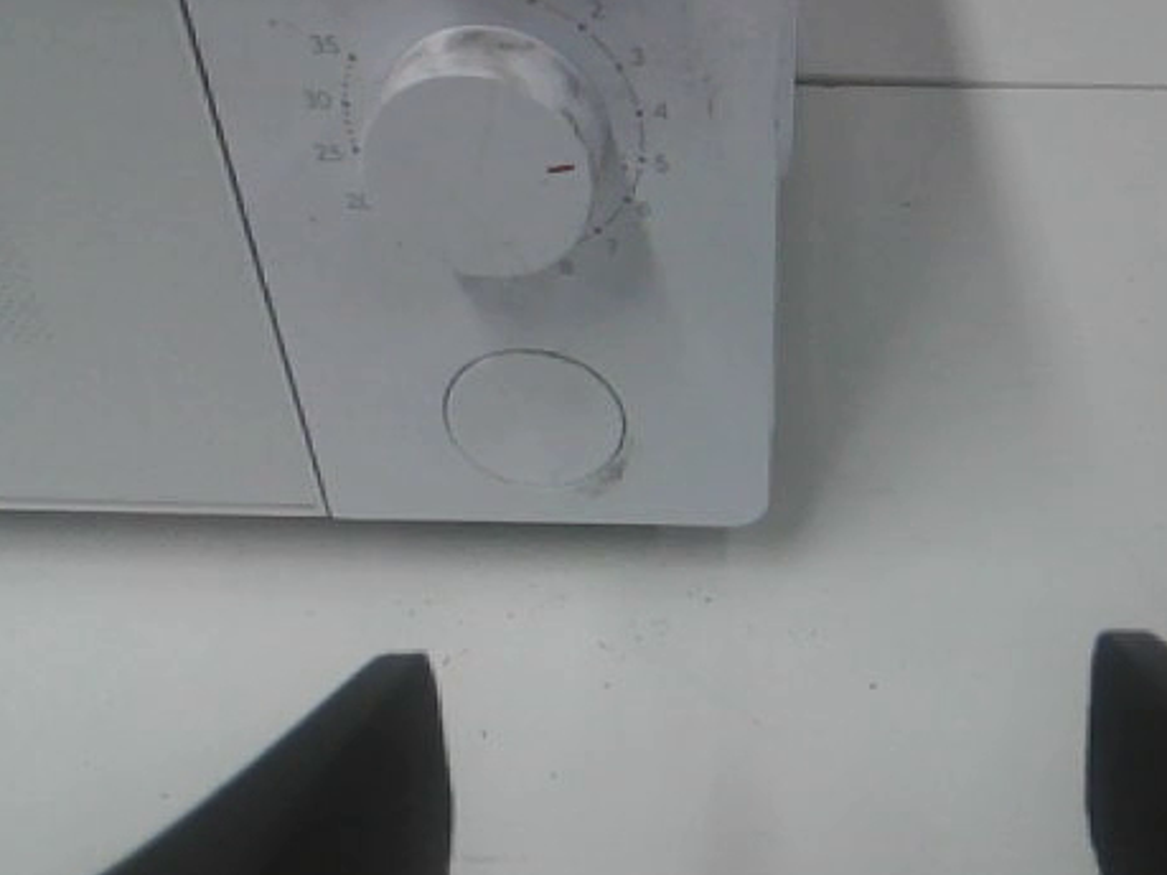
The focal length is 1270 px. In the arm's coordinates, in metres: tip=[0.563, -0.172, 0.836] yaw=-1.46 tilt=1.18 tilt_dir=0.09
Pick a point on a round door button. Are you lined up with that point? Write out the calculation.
Round door button: at (535, 418)
Going straight down, the gripper lands: below the picture
Gap right in the picture ≈ -0.035 m
Gap up in the picture ≈ 0.113 m
Picture right, in the arm's axes = (cos(yaw), sin(yaw)) = (cos(-1.46), sin(-1.46)) = (0.111, -0.994)
Picture up, in the arm's axes = (-sin(yaw), cos(yaw)) = (0.994, 0.111)
Move = gap right * picture right + gap up * picture up = -0.035 * (0.111, -0.994) + 0.113 * (0.994, 0.111) = (0.108, 0.047) m
New position = tip + move = (0.563, -0.172) + (0.108, 0.047) = (0.671, -0.125) m
Length of the move = sqrt(0.108^2 + 0.047^2) = 0.118 m
Lined up (within 0.02 m)? 0.118 >= 0.02, so no
